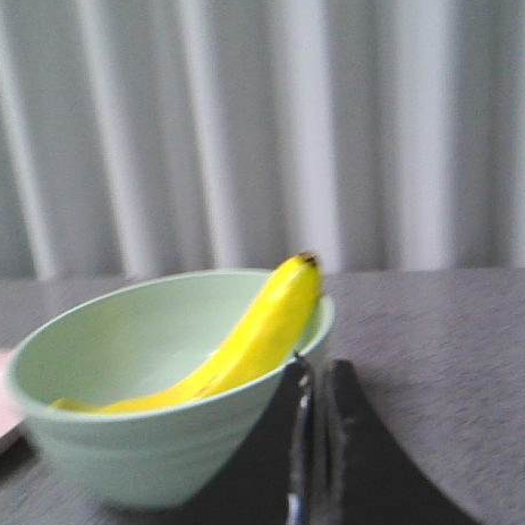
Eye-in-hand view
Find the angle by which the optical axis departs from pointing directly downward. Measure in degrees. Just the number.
72
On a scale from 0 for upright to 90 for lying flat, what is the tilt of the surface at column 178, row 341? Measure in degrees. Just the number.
22
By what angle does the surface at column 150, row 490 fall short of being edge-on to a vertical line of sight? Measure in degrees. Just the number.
19
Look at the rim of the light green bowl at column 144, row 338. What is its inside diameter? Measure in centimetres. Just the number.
18.7
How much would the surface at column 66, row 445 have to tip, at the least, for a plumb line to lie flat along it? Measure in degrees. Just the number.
9
